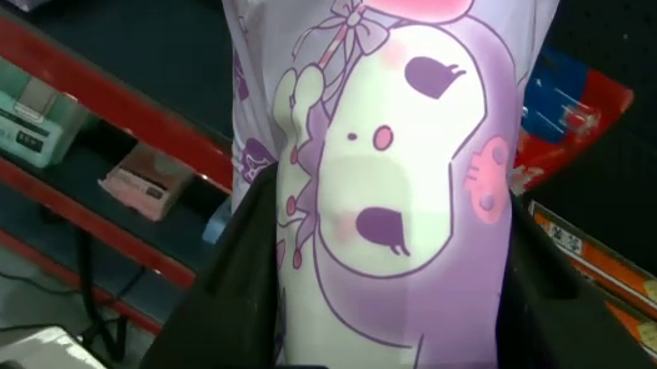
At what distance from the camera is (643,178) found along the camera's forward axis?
50.0cm

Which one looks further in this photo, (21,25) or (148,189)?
(148,189)

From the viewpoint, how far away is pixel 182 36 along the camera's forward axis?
16.32 inches

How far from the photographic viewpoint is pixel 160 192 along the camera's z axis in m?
0.742

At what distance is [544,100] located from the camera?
11.20 inches

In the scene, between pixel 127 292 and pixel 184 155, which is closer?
pixel 184 155

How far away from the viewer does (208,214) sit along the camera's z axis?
2.551 ft

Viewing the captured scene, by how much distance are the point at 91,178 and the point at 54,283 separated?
20.71 inches

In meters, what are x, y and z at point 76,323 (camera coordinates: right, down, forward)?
(-0.645, 0.357, 1.073)

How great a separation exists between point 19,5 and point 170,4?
0.418 ft

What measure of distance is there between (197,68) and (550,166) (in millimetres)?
328

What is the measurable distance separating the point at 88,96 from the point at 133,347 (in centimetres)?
89.2

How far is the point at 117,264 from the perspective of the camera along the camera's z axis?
1.058 metres

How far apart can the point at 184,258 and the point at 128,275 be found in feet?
1.407

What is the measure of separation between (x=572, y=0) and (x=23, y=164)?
0.857 meters

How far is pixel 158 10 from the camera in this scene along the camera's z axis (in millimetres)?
422

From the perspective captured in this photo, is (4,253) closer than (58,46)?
No

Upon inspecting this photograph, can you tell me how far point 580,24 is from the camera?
17.50 inches

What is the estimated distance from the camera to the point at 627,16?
1.390 feet

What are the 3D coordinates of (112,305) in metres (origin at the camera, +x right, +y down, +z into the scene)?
(-0.543, 0.305, 1.048)

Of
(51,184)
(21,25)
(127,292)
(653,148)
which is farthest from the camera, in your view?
(127,292)

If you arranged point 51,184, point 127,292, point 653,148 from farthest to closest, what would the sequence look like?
point 127,292 > point 51,184 > point 653,148

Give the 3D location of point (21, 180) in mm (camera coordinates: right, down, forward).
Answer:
(-538, -7, 739)
